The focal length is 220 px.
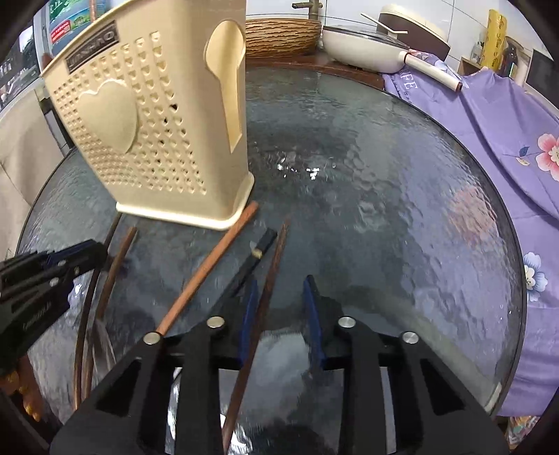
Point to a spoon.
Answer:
(101,343)

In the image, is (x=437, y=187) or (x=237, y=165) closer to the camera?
(x=237, y=165)

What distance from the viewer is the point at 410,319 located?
0.116 metres

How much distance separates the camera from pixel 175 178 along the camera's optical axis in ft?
0.397

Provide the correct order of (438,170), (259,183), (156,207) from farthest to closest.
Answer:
(438,170)
(259,183)
(156,207)

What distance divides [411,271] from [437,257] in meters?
0.034

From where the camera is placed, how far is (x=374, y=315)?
0.120 metres

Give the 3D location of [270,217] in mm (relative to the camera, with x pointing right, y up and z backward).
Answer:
(-7, 6, -165)

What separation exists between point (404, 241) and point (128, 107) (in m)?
0.205

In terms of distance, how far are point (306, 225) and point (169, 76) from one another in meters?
0.131

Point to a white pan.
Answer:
(367, 46)

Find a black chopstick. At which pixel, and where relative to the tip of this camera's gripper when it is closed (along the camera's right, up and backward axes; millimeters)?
(252,259), offset (-19, 15, -9)

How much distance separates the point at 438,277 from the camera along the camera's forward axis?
13.2 cm

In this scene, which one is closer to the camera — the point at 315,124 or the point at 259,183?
the point at 259,183

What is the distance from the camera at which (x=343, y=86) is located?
370 mm

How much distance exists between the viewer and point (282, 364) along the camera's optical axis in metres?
0.104

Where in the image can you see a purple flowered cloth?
(489, 133)

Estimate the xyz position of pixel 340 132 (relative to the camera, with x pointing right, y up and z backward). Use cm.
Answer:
(7.6, 11.7, -24.3)

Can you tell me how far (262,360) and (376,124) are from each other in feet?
1.031

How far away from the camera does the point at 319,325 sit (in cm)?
7.9

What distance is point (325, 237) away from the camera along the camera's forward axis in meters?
0.154
